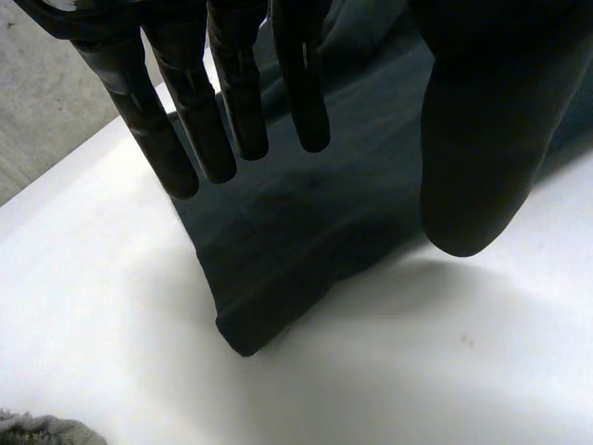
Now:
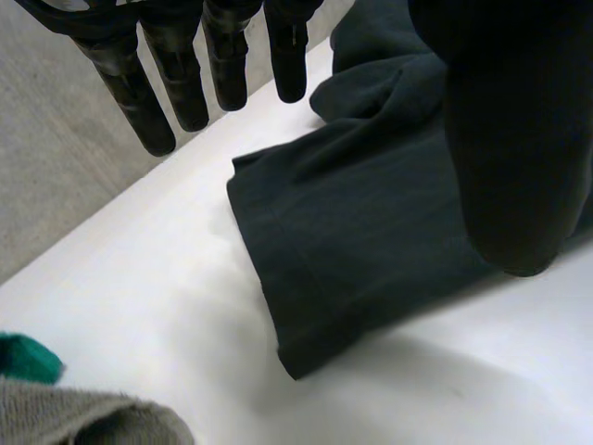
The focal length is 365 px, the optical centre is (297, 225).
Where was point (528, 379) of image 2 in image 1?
[548, 307]
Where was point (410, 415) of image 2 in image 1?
[402, 378]
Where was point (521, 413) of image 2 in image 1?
[548, 350]
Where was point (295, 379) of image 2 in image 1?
[243, 355]
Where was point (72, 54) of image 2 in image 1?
out of view
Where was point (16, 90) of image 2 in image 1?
out of view
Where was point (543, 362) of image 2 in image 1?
[562, 283]
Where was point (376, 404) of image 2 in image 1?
[356, 370]
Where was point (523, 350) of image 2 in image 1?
[533, 275]
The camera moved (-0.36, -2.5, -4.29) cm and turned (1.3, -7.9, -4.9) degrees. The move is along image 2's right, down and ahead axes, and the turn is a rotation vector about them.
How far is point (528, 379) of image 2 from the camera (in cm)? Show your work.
In image 1: (548, 307)
Lens distortion: small
With the camera's turn undone = (548, 307) rotated by (-1.3, 7.9, 4.9) degrees = (623, 352)
Parallax in x = 623 - 528 = 95 px
Pixels from centre = 623 - 297 = 326 px
Depth = (focal length * move right - pixels from centre * move ahead) / parallax = (365 * (-0.36) - 326 * (-4.29)) / 95 = (-131.4 - (-1398.54)) / 95 = 1267.14 / 95 = 13.3 cm
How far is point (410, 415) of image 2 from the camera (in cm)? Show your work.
In image 1: (402, 378)
Lens distortion: small
With the camera's turn undone = (402, 378) rotated by (-1.3, 7.9, 4.9) degrees = (445, 407)
Parallax in x = 445 - 410 = 35 px
Pixels from centre = 445 - 297 = 148 px
Depth = (focal length * move right - pixels from centre * move ahead) / parallax = (365 * (-0.36) - 148 * (-4.29)) / 35 = (-131.4 - (-634.92)) / 35 = 503.52 / 35 = 14.4 cm
